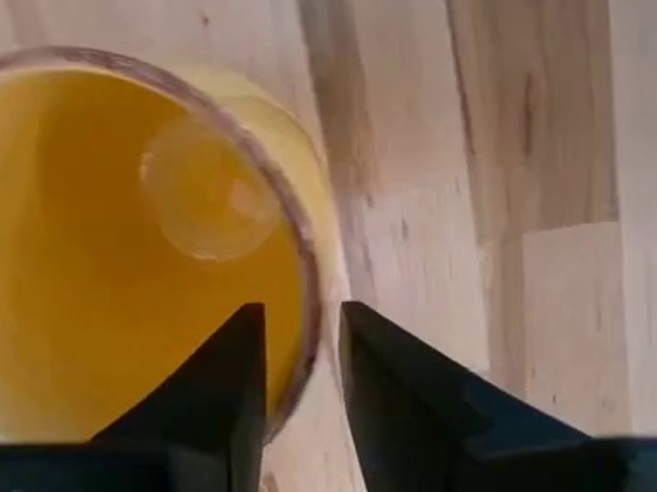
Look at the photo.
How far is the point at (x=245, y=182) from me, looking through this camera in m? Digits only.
0.185

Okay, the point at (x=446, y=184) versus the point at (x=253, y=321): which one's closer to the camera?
point at (x=253, y=321)

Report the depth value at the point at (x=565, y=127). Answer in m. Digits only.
0.181

